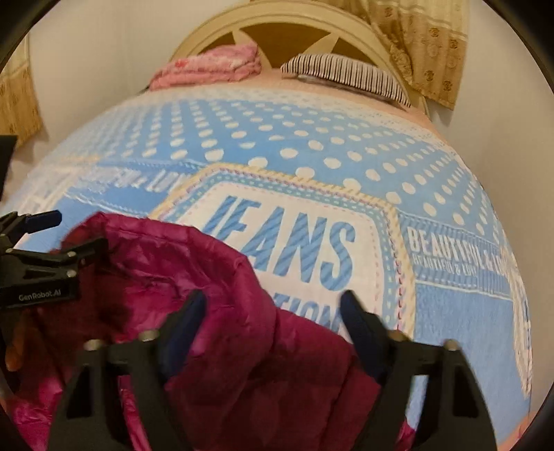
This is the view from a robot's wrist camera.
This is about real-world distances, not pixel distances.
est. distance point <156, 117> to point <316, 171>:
0.489 meters
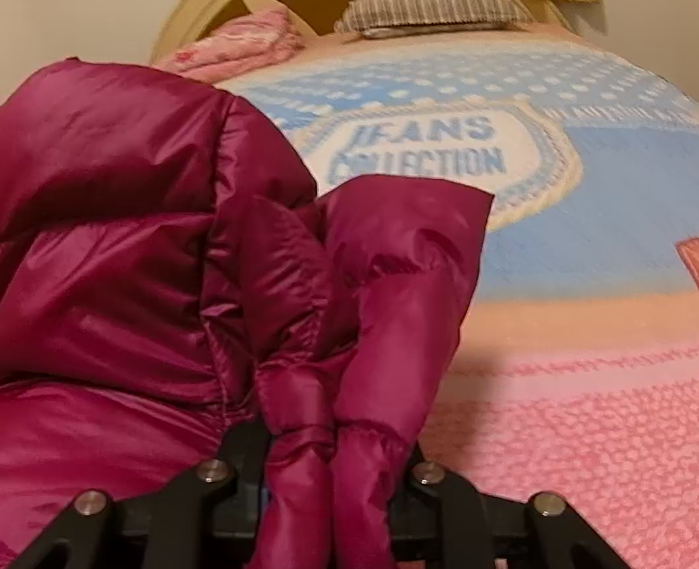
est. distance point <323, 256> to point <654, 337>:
0.189 meters
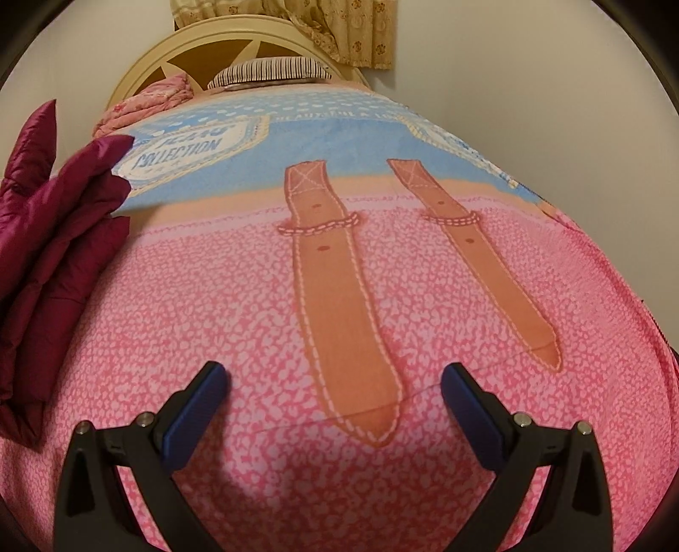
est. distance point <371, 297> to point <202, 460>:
0.112 meters
